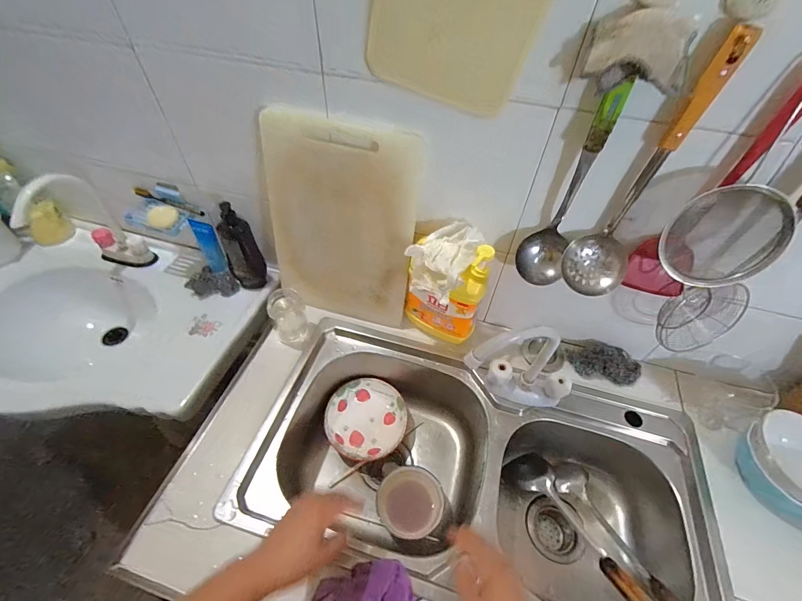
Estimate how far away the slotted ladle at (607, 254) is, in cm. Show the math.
Edges: (738, 23), (584, 294)
Real size ≈ 40.5 cm
Apparent size = √((738 − 584)² + (294 − 23)²) = 312 px
Focal length ≈ 360 px
Distance = focal length × real size ÷ apparent size = 360 × 40.5 ÷ 312 = 46.7 cm
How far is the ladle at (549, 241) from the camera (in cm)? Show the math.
Edges: (623, 81), (545, 285)
Real size ≈ 30.9 cm
Apparent size = √((623 − 545)² + (285 − 81)²) = 218 px
Distance = focal length × real size ÷ apparent size = 360 × 30.9 ÷ 218 = 51.0 cm
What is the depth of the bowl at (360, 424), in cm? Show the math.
Edges: (367, 377), (367, 461)
Real size ≈ 18.5 cm
Apparent size = 461 − 377 = 84 px
Distance = focal length × real size ÷ apparent size = 360 × 18.5 ÷ 84 = 79.3 cm
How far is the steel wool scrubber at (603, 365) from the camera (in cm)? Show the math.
Edges: (566, 353), (641, 370)
Real size ≈ 15.4 cm
Apparent size = √((641 − 566)² + (370 − 353)²) = 77 px
Distance = focal length × real size ÷ apparent size = 360 × 15.4 ÷ 77 = 72.0 cm
